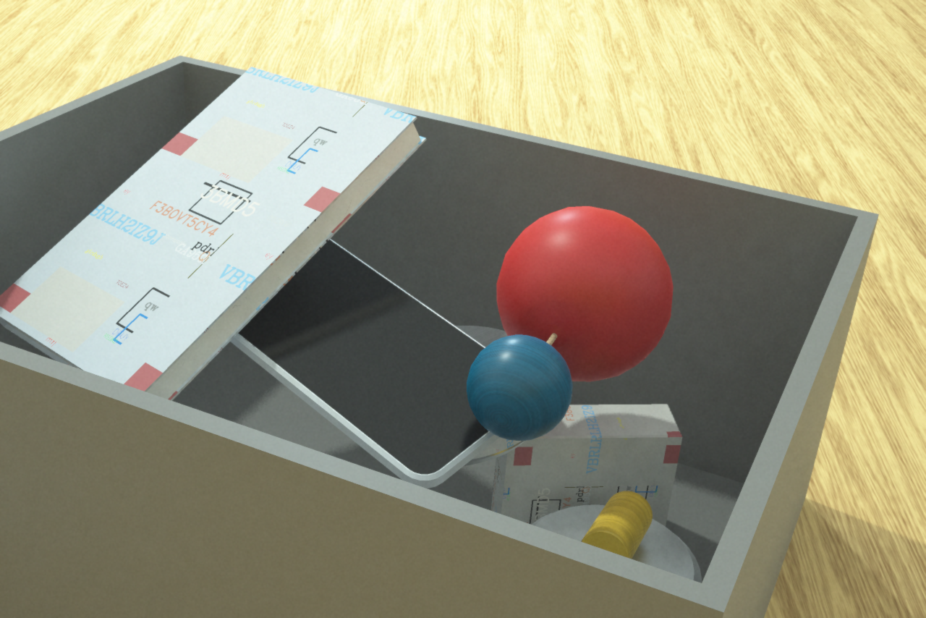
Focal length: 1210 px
**Question:** What's the camera depth reading for the box at (591, 462)? I need it in meters. Number only.
**Answer:** 0.576

**Question:** Please tell me the depth of the ball at (519, 388) as seen from the camera. I need it in meters. Number only.
**Answer:** 0.466

**Question:** What distance is the phone at (372, 365) from the camera at? I need it in meters. Number only.
**Answer:** 0.521

**Question:** is the surface at (529, 614) closer than 0.6 meters to the camera
(Y/N)
**Answer:** Y

**Question:** am i right that the surface at (179, 264) is further from camera than the surface at (90, 430)
(Y/N)
**Answer:** Y

**Question:** Is the surface at (504, 303) farther from the camera than the surface at (689, 331)? (Y/N)
**Answer:** N

